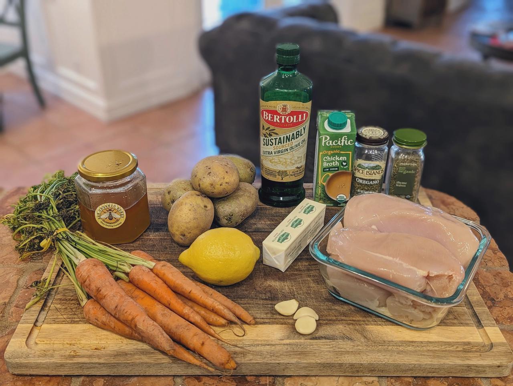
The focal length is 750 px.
the glass baking dish at (388, 290) distance to camera: 35.6 inches
pixel (205, 167) range from camera: 40.9 inches
camera-to-green glass bottle at (283, 129) distance: 41.9 inches
the raw chicken breast at (398, 258) distance from lens: 35.5 inches
